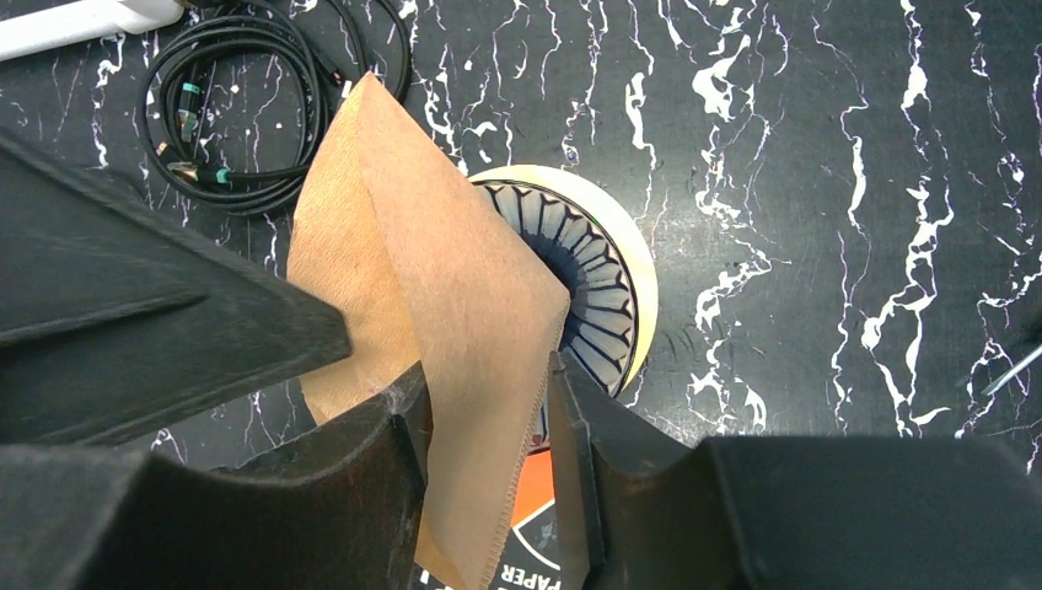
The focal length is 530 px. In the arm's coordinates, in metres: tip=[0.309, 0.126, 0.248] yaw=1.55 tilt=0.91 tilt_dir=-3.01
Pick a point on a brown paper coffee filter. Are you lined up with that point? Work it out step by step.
Brown paper coffee filter: pixel (407, 252)
Spot straight below the gripper: (493, 363)
Gap right in the picture ≈ -0.016 m
Gap up in the picture ≈ 0.030 m
Picture right, in the arm's axes = (cos(yaw), sin(yaw)) = (cos(1.55), sin(1.55)) = (0.021, 1.000)
Picture up, in the arm's axes = (-sin(yaw), cos(yaw)) = (-1.000, 0.021)
Move = gap right × picture right + gap up × picture up = -0.016 × (0.021, 1.000) + 0.030 × (-1.000, 0.021) = (-0.030, -0.015) m
Target = tip + move = (0.309, 0.126) + (-0.030, -0.015) = (0.279, 0.111) m
Distance to move = √((-0.030)² + (-0.015)²) = 0.034 m
Lined up (within 0.02 m)? 0.034 ≥ 0.02, so no
